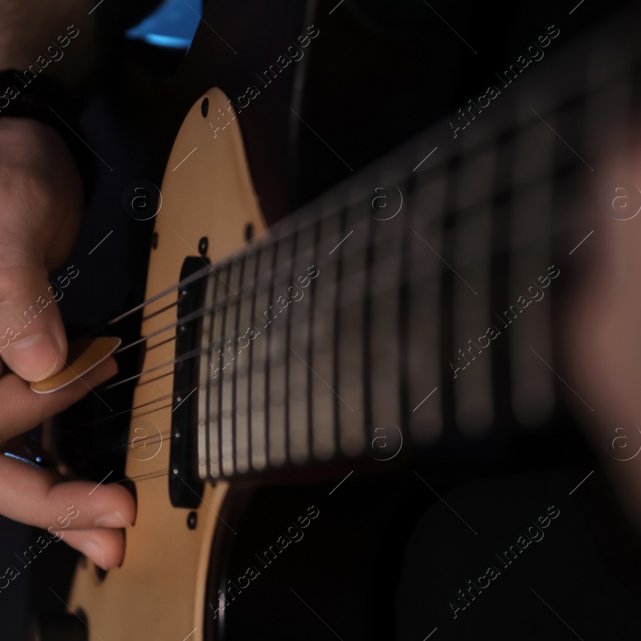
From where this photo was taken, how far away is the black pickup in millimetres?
193mm

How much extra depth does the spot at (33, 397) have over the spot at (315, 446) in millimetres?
70mm

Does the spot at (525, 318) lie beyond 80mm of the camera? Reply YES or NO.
YES

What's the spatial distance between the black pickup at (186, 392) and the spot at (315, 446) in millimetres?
56mm

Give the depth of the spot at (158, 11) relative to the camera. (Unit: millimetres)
311mm

